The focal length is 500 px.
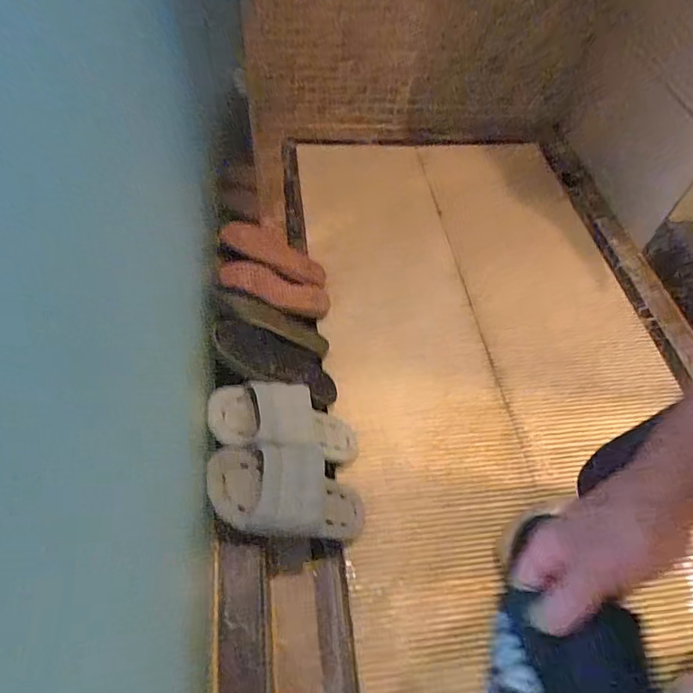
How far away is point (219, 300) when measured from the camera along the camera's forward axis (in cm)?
75.3

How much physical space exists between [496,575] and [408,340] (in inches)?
17.82

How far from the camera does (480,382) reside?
959 mm

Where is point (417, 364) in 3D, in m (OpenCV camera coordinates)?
(0.139, 0.035, 0.976)

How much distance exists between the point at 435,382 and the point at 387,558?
1.126ft

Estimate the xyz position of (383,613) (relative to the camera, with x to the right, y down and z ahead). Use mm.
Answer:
(52, 370, 687)

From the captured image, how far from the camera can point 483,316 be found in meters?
1.07

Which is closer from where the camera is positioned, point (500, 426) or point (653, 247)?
point (500, 426)

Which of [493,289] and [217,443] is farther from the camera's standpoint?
[493,289]

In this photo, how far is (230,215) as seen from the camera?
0.91 m

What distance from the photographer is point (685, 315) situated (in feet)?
3.65

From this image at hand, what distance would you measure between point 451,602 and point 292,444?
320 mm

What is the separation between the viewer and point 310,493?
0.69 metres

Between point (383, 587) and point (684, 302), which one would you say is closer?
point (383, 587)

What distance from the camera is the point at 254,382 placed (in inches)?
28.46

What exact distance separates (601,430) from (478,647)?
45.0 centimetres

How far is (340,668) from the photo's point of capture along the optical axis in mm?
649

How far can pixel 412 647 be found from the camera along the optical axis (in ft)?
2.19

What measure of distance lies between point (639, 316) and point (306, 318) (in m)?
0.75

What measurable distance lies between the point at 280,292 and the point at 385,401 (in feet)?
0.93

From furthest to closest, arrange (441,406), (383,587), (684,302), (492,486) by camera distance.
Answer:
(684,302)
(441,406)
(492,486)
(383,587)

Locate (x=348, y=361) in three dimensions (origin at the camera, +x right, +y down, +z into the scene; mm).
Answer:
(4, 29, 950)

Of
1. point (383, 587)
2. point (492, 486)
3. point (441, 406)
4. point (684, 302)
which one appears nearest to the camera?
point (383, 587)
